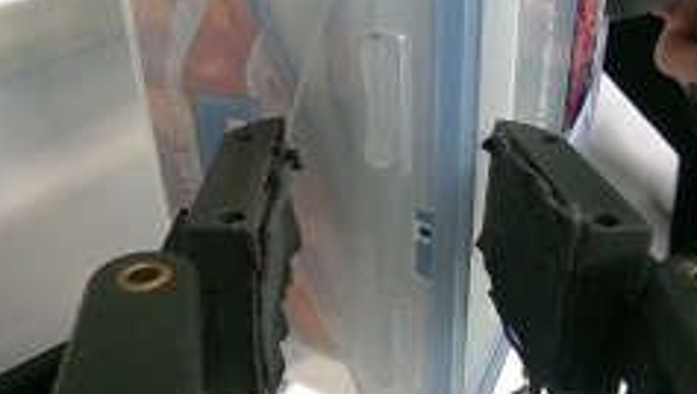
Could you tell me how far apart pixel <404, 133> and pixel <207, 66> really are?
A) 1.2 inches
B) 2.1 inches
B

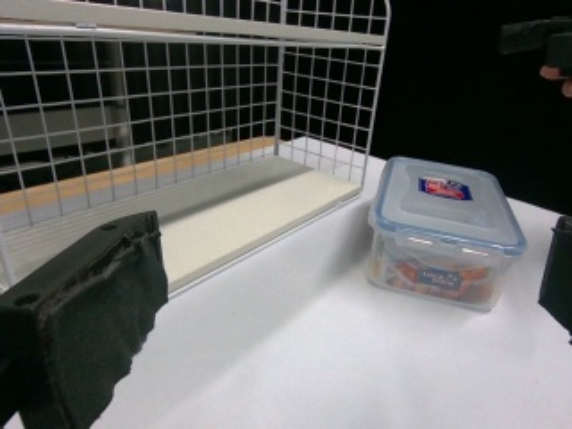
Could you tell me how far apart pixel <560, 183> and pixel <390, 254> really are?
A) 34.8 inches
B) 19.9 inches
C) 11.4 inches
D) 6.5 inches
B

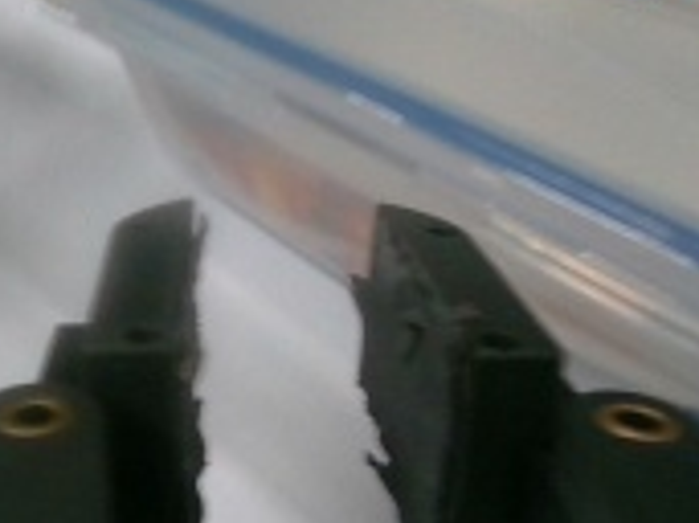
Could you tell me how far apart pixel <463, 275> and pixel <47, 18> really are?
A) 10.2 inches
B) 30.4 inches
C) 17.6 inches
A

